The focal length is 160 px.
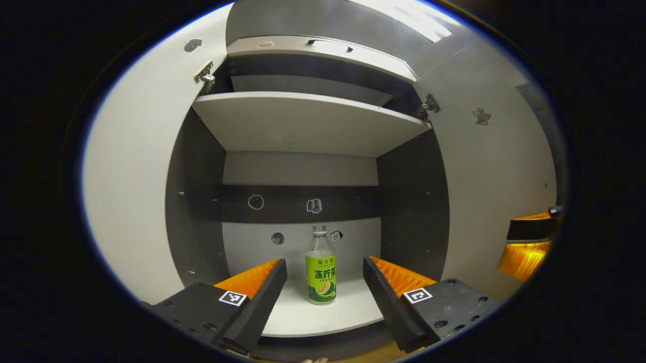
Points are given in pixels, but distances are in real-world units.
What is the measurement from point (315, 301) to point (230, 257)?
27.5 centimetres

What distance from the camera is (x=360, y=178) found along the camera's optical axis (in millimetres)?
511

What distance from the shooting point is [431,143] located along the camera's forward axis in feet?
0.998

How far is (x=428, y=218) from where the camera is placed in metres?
0.311

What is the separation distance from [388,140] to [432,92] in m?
0.199

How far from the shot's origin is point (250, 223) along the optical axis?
1.321 ft

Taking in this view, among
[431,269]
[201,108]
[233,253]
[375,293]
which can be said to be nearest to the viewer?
[375,293]

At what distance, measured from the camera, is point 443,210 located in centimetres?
26.6

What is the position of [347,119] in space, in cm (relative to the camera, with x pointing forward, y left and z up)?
(30.2, -5.1, 14.6)

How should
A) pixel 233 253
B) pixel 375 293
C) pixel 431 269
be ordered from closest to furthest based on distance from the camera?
pixel 375 293 → pixel 431 269 → pixel 233 253

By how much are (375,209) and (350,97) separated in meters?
0.416

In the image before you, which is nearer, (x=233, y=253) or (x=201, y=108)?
(x=201, y=108)

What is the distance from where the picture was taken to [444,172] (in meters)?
0.267

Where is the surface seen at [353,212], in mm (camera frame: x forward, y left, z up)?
(482, -97, -103)

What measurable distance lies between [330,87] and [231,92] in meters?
0.280

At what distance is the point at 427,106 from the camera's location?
27.9 cm

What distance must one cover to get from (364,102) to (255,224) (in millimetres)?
535

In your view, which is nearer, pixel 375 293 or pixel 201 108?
pixel 375 293

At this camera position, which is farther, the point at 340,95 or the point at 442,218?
the point at 340,95

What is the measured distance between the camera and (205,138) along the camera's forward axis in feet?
0.863

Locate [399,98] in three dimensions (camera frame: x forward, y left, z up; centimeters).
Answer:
(37.9, -23.2, 28.8)

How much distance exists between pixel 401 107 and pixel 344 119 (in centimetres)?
22.8

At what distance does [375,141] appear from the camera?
0.411m
